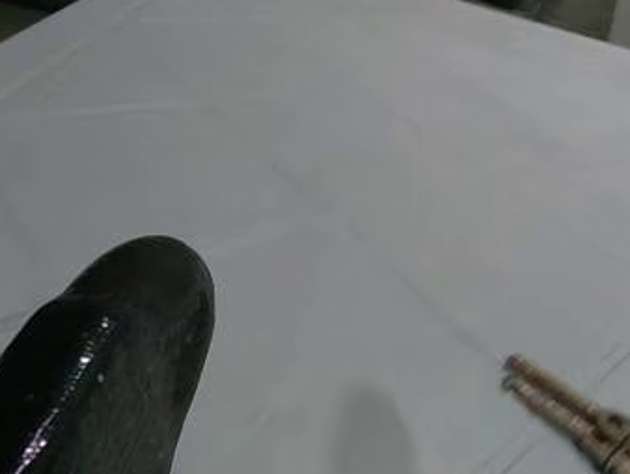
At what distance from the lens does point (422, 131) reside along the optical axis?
0.413 m

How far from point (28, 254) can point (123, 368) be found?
174 millimetres

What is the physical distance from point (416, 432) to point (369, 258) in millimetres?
87

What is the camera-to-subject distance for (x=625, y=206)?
0.389 meters

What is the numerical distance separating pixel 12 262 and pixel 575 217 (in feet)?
0.829

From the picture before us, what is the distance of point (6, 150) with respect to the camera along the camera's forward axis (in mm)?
285

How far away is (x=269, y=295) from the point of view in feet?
0.799

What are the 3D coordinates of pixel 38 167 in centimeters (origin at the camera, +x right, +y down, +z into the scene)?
(-9.8, -2.5, 28.0)

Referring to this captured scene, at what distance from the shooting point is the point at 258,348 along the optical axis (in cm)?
22.0

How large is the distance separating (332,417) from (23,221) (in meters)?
0.120

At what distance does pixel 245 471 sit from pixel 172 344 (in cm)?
10.4

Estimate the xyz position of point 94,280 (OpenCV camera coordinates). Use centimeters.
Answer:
(-2.4, 0.5, 8.6)

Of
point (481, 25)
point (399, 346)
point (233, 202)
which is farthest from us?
point (481, 25)

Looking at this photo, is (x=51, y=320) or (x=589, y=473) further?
(x=589, y=473)

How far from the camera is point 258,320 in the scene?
231 millimetres

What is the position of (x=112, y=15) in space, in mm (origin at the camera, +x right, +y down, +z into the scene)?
(-117, -130, 452)

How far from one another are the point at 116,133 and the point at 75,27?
0.433ft

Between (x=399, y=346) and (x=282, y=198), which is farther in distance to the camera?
(x=282, y=198)

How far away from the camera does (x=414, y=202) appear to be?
33.0 centimetres

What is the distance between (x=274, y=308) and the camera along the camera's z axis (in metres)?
0.238

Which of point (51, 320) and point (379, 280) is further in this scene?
point (379, 280)

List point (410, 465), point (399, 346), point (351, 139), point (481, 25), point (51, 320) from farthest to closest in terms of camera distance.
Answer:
point (481, 25) → point (351, 139) → point (399, 346) → point (410, 465) → point (51, 320)

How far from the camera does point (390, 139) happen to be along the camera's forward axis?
0.390 meters
